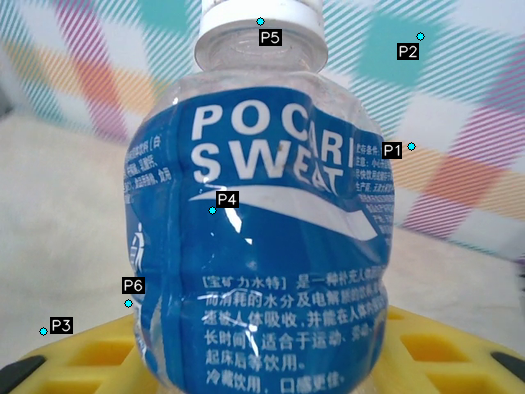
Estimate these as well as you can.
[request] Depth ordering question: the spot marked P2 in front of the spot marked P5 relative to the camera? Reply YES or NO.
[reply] NO
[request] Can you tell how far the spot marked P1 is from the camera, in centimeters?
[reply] 51.3 cm from the camera.
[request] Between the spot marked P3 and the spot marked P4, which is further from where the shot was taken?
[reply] The spot marked P3.
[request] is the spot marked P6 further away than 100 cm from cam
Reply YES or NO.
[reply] NO
